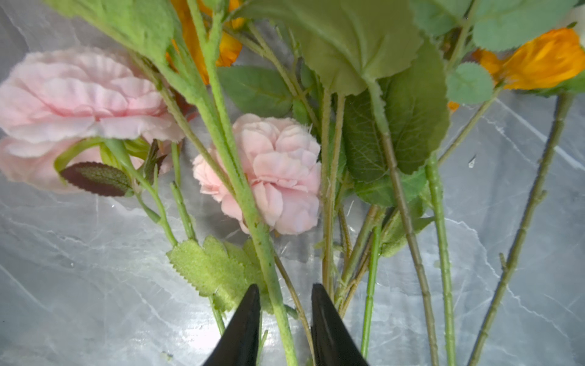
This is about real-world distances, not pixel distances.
Prompt: The spot at (376, 136) from the spot at (225, 17), distance?
Response: 9.2cm

Prompt: Find the real distance, not the image one, between the spot at (65, 100) and the spot at (50, 210).
Response: 9.7cm

Prompt: Order the spot at (484, 128) and the spot at (452, 61) by distance to the camera: which is closest?
Response: The spot at (452, 61)

Prompt: Is distance camera to the spot at (376, 136) smaller than 8cm?
Response: No

Prompt: How much further away from here is the spot at (50, 210) than the spot at (320, 320)?
Response: 6.1cm

Prompt: How far is the spot at (225, 17) from where the picture was taken?
Response: 8.5cm

Prompt: For this image, determine the depth of the spot at (65, 100).
Response: 8.2cm

Prompt: Find the distance between the spot at (484, 128) and the spot at (320, 320).
Response: 18.2cm

